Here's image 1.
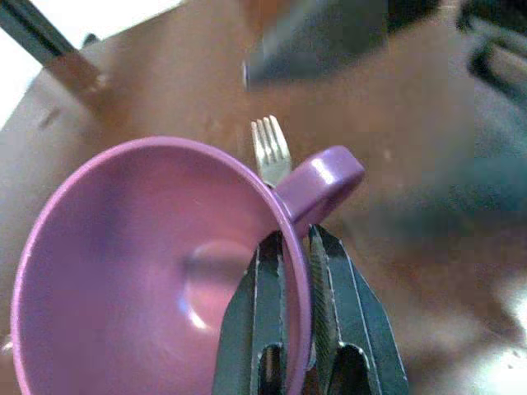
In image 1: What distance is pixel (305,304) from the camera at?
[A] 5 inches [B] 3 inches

[B]

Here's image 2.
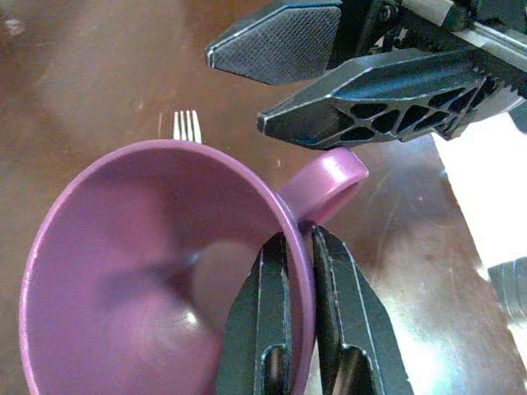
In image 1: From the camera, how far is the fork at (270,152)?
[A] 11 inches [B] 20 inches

[A]

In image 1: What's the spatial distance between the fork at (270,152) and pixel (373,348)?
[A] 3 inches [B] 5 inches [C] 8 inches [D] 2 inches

[C]

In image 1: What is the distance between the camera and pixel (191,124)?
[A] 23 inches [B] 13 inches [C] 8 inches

[B]

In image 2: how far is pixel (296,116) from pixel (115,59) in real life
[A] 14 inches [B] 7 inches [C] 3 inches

[A]

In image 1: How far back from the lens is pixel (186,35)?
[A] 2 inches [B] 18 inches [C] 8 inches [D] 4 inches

[B]

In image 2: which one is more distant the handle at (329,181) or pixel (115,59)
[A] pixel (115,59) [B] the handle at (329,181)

[A]

